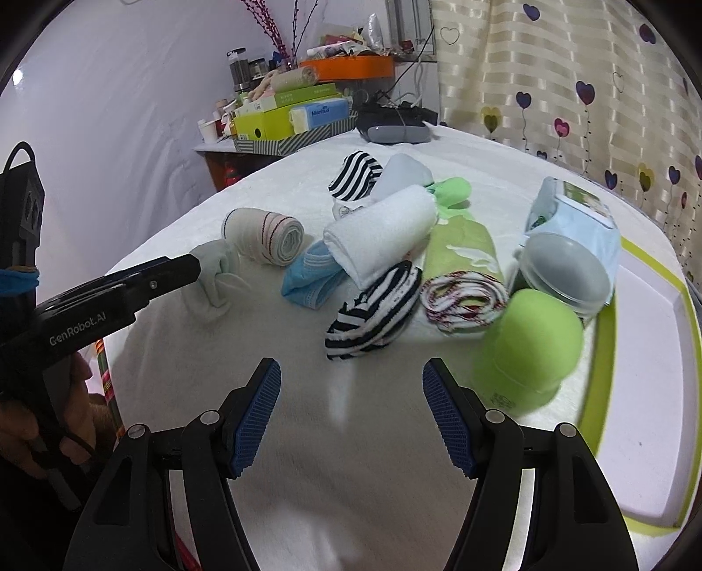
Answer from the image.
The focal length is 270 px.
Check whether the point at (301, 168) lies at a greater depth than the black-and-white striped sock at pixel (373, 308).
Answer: yes
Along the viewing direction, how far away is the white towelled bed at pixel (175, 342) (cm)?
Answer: 19.1 cm
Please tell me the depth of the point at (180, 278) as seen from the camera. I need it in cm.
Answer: 14.5 cm
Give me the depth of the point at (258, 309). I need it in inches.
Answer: 8.1 in
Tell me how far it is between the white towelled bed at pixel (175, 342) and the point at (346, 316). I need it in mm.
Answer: 149 mm
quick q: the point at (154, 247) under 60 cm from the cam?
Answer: yes
